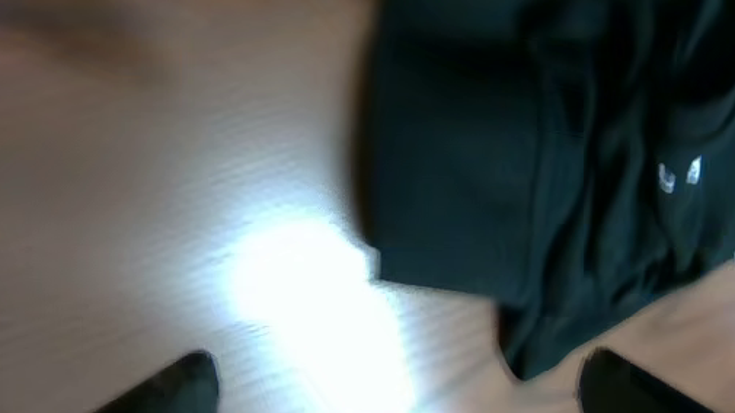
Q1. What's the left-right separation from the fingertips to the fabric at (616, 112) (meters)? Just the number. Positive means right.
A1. 0.077

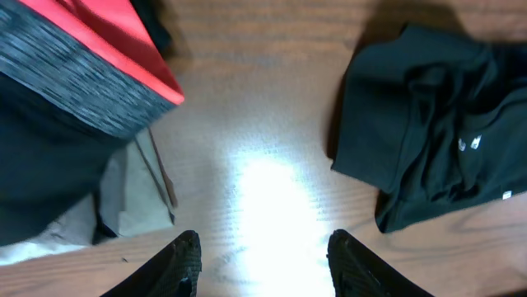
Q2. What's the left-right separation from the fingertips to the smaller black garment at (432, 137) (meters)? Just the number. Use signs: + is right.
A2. 0.153

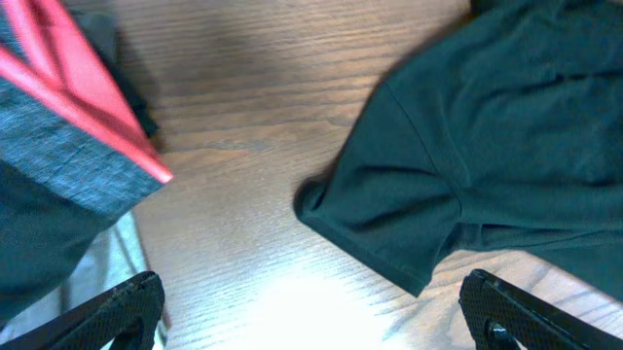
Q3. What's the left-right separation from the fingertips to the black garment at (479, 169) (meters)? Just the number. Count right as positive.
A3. 0.171

